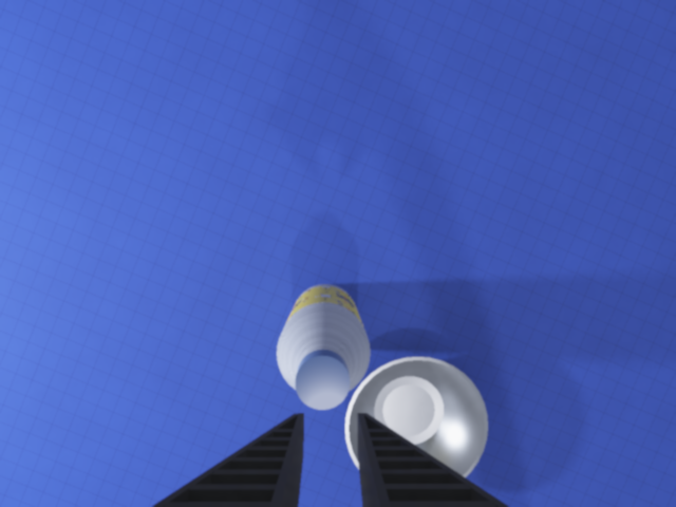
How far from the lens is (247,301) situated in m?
0.423

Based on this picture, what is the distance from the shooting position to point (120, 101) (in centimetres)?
41.1

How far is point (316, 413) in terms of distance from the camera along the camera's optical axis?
42.9cm

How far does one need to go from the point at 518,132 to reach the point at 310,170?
20.9cm

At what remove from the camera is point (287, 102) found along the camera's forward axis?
41.5cm

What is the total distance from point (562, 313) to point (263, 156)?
0.337 metres

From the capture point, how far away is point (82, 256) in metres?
0.417

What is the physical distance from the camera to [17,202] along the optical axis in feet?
1.356

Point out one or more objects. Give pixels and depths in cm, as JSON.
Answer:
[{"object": "bowl", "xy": [424, 410], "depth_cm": 42.7}, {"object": "bottle", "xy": [323, 336], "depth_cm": 26.3}]

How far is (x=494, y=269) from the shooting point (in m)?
0.427

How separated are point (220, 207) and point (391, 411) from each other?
26.4cm

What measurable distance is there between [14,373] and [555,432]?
0.544 meters

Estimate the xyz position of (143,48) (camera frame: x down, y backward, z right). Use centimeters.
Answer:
(-19.7, -41.0, -18.7)

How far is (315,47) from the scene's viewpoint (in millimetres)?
413

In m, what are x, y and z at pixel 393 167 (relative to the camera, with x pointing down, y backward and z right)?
(-0.085, -0.420, 0.055)
